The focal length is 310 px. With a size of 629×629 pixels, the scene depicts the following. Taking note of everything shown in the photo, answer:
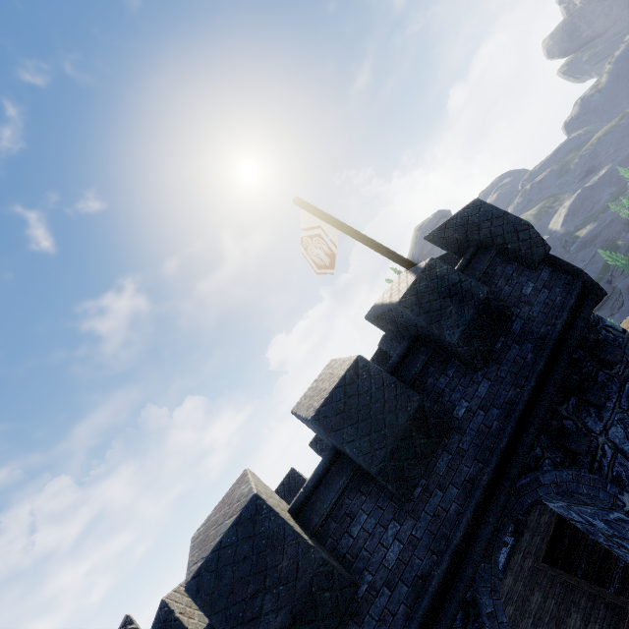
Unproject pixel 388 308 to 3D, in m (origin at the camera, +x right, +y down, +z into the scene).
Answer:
(1.39, -0.12, 5.91)

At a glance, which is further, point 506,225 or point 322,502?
point 506,225

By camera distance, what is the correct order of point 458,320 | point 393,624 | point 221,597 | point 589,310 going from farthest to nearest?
point 589,310, point 458,320, point 393,624, point 221,597

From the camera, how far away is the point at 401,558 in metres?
4.45

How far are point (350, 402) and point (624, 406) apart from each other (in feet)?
17.1

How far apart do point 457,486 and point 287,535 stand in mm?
2657

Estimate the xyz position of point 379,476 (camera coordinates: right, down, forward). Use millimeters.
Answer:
(932, 2305, 4484)

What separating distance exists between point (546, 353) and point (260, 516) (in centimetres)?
551

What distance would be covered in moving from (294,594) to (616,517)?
18.2 feet

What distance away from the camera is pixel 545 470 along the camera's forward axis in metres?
5.33

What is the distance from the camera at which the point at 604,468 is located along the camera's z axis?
210 inches

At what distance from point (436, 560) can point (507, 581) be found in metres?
9.35

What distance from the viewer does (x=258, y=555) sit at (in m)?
4.07

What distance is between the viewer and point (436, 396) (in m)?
5.43

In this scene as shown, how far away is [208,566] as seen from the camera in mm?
4031

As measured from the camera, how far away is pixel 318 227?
30.7ft

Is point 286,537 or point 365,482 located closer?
point 286,537

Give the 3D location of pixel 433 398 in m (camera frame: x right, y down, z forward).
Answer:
(2.06, 1.45, 5.42)

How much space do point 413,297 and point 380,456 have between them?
276cm

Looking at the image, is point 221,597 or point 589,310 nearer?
point 221,597

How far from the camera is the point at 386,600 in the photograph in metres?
4.26

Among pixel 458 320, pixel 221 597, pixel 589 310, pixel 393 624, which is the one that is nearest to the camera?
pixel 221 597

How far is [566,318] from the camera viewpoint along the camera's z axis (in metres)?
5.98
